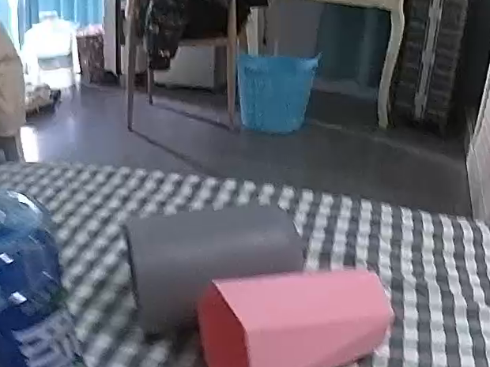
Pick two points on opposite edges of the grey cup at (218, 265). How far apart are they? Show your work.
True span ≈ 10.4 cm
Opposite edges: (132, 279), (303, 253)
Span in the image = √((303 - 132)² + (279 - 253)²) = 173 px
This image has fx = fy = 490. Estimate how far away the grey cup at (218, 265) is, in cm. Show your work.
Depth = focal length × true span / span in the image = 490 × 10.4 / 173 = 29.5 cm
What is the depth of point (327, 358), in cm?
25.2
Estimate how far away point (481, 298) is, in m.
0.359
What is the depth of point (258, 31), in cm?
232.8
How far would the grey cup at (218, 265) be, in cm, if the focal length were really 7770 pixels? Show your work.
Depth = focal length × true span / span in the image = 7770 × 10.4 / 173 = 467.1 cm
